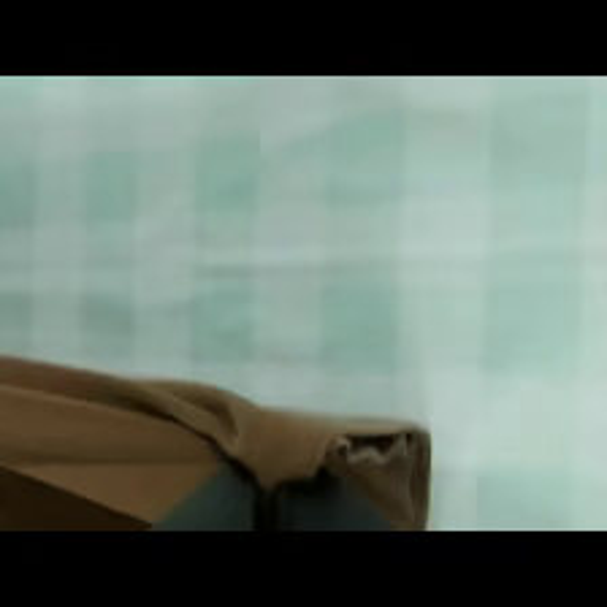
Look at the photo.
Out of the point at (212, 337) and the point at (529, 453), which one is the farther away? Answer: point at (212, 337)
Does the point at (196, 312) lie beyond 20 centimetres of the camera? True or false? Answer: true
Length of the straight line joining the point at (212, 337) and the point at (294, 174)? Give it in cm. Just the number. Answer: 10.1
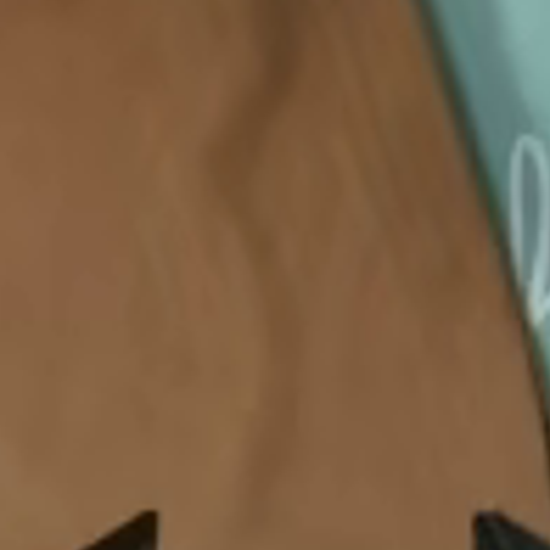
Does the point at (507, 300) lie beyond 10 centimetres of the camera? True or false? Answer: true
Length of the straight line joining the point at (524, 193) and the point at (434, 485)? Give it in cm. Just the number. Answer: 6.6
